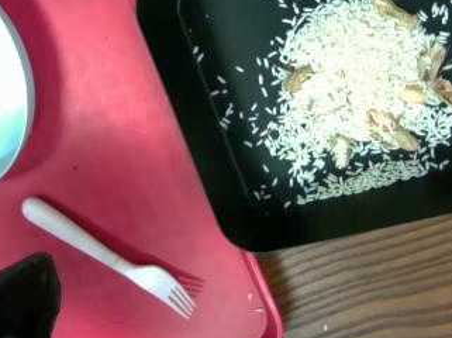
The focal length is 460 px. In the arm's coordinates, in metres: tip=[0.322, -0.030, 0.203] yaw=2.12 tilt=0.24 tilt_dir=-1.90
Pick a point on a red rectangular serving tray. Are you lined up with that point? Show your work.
Red rectangular serving tray: at (104, 164)
Going straight down, the gripper lands at: (329, 86)
Error right in the image ~ -0.165 m
Error up in the image ~ -0.067 m
Image right, in the arm's axes = (cos(yaw), sin(yaw)) = (cos(2.12), sin(2.12)) = (-0.522, 0.853)
Image up, in the arm's axes = (-sin(yaw), cos(yaw)) = (-0.853, -0.522)
Move = error right * image right + error up * image up = -0.165 * (-0.522, 0.853) + (-0.067) * (-0.853, -0.522) = (0.143, -0.106) m
New position = tip + move = (0.322, -0.030) + (0.143, -0.106) = (0.465, -0.136) m
Length of the move = sqrt(0.143**2 + (-0.106)**2) = 0.178 m
Lined up (within 0.02 m)? 0.178 >= 0.02, so no
